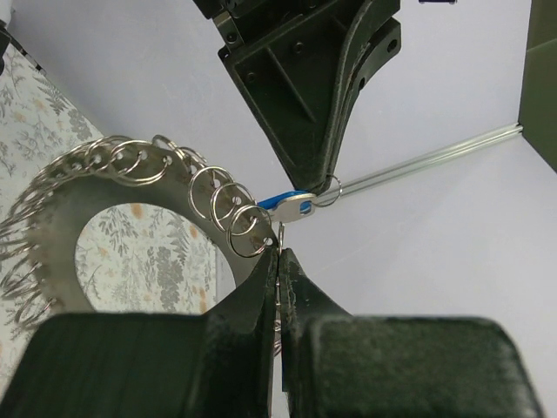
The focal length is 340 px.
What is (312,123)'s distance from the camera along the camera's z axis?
6.66 inches

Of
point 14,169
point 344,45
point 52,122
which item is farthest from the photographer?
point 52,122

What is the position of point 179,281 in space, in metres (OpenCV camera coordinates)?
(-0.239, 0.162, 0.799)

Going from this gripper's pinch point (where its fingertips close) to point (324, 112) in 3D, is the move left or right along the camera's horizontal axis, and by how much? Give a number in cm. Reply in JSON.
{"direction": "right", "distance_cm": 2.2}

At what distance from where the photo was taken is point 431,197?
0.917 metres

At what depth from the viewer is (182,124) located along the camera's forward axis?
80.1 centimetres

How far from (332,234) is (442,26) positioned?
21.85 inches

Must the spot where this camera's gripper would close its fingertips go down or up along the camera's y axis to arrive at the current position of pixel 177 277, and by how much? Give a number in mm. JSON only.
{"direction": "down", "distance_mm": 132}

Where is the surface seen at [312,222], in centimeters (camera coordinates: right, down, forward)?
(9.0, 2.8, 101.4)

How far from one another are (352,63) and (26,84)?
61.6cm

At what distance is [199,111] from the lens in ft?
2.573

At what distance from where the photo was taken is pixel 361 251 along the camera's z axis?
900 mm

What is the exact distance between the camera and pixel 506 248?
2.530 feet

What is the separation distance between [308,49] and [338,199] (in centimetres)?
85.7

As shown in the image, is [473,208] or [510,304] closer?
[510,304]

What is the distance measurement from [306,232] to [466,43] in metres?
0.606

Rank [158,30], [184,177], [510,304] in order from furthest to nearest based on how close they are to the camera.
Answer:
[510,304] → [158,30] → [184,177]

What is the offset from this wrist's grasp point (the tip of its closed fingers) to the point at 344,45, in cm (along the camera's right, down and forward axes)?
(3.2, -10.1, 1.8)

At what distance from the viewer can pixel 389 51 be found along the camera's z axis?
0.205m

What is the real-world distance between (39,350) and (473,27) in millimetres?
912

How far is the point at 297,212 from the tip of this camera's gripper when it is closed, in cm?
2.6

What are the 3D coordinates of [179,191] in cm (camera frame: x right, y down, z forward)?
(-4.3, -0.9, 14.4)

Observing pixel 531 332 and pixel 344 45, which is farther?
pixel 531 332

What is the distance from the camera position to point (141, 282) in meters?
0.668

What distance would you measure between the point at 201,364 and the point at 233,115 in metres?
0.817

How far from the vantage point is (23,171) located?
498mm

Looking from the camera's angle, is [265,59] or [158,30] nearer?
[265,59]
